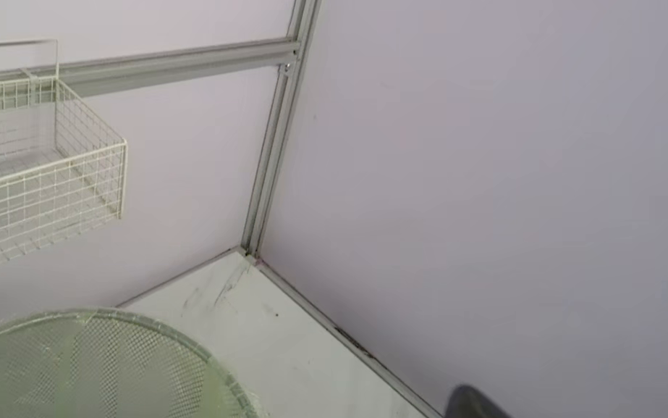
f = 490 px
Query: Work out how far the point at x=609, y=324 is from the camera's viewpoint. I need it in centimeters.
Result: approx. 71.6 centimeters
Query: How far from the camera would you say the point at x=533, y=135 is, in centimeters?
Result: approx. 68.9 centimeters
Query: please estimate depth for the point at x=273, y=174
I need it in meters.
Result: approx. 0.933 meters
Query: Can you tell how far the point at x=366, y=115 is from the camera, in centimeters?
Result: approx. 80.3 centimeters
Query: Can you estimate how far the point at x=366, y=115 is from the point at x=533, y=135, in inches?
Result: approx. 8.9 inches
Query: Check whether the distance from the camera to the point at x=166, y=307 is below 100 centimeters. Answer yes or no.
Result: yes
